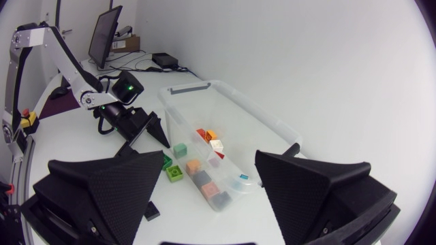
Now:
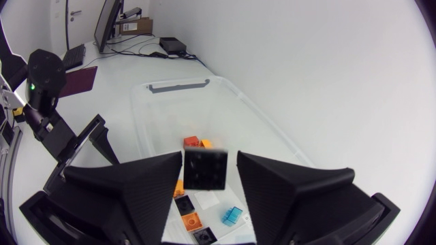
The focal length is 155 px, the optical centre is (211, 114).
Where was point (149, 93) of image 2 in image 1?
[170, 94]
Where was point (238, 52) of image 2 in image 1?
[225, 61]
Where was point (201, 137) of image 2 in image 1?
[207, 129]
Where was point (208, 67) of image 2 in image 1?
[200, 77]
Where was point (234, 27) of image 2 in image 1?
[221, 41]
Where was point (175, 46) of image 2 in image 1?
[168, 60]
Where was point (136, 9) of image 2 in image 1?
[128, 28]
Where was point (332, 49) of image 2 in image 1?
[300, 50]
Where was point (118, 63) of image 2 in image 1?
hidden
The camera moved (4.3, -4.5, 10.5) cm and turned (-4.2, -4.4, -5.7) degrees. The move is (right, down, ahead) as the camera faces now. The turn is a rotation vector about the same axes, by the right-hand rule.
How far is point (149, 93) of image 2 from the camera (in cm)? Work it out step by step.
In image 1: (170, 94)
Lens distortion: too large to triangulate
Estimated depth ≈ 25.0 cm
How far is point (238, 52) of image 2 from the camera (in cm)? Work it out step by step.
In image 1: (225, 61)
Lens distortion: too large to triangulate
Estimated depth ≈ 58.8 cm
